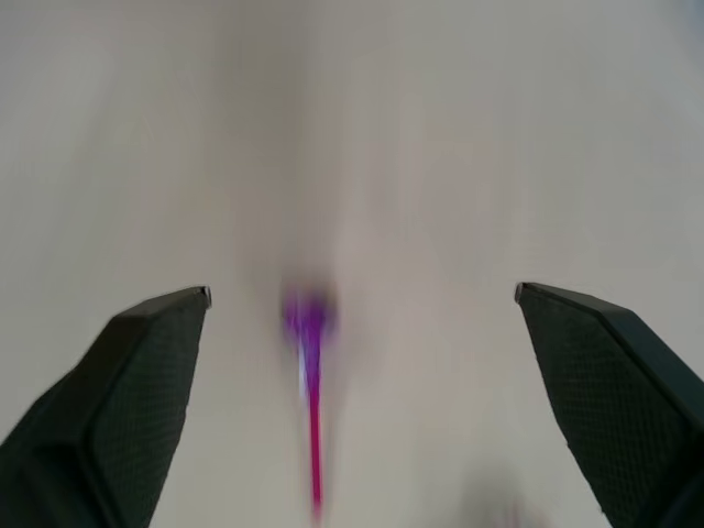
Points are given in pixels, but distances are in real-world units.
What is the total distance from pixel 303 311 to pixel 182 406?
0.11m

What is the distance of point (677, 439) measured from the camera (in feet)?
0.19

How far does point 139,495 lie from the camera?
0.219 feet

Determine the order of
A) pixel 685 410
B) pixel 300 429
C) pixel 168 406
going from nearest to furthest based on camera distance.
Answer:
pixel 685 410, pixel 168 406, pixel 300 429

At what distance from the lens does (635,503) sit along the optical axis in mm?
64

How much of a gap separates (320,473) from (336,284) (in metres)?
0.08

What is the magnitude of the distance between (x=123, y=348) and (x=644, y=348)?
8.2cm

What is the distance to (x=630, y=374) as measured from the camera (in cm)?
6.5

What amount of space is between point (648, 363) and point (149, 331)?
3.11 inches

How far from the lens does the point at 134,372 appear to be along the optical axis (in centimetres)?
6.7

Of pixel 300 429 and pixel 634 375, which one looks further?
pixel 300 429

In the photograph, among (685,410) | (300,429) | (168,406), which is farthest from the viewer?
(300,429)

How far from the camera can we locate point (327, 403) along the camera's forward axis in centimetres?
18.0

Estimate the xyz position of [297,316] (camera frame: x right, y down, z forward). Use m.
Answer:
(-0.022, 0.024, 0.192)

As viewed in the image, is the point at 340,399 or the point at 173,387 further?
the point at 340,399

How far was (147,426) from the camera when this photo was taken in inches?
2.75

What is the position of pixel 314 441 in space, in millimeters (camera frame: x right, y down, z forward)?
(-13, 72, 174)

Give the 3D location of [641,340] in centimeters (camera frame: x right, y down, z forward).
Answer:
(4.7, 1.2, 6.9)

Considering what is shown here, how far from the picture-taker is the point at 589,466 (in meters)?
0.07

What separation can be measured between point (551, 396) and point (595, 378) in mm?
18

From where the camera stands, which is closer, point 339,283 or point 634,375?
point 634,375

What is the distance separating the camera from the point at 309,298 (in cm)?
19.7
